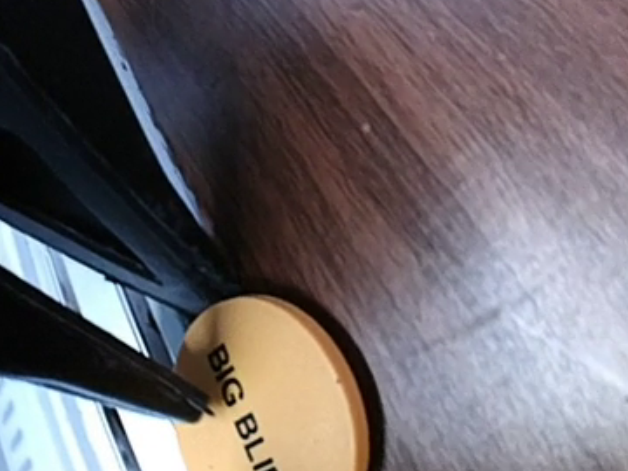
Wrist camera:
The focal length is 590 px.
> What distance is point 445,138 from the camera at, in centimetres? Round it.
Its depth is about 8 cm.
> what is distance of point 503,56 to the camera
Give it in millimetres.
It's roughly 78 mm from the lens.
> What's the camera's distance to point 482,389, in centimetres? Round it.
8 cm.
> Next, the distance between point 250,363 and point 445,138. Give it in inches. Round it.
That's roughly 2 in.
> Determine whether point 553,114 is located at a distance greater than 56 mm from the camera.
yes
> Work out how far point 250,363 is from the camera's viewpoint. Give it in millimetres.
About 101 mm from the camera.
